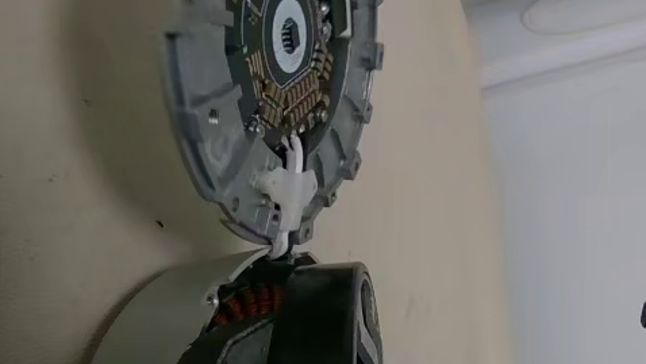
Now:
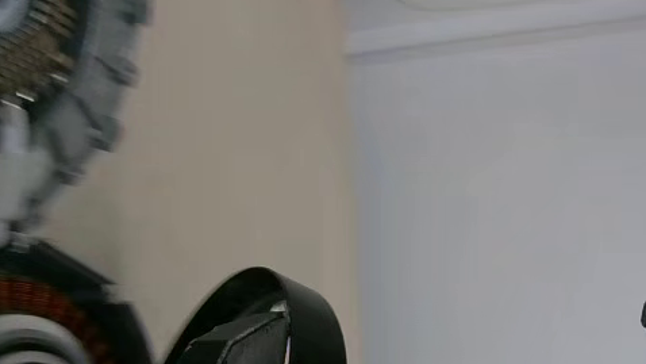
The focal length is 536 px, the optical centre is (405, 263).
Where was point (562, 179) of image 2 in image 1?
out of view
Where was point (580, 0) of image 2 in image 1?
out of view
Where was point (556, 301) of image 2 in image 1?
out of view
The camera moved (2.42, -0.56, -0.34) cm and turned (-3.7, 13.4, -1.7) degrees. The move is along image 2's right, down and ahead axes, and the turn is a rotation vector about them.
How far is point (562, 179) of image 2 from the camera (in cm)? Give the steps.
In image 1: out of view, so can't triangulate
Depth ≈ 87.1 cm
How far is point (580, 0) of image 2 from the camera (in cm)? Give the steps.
In image 1: out of view, so can't triangulate
Depth ≈ 92.3 cm
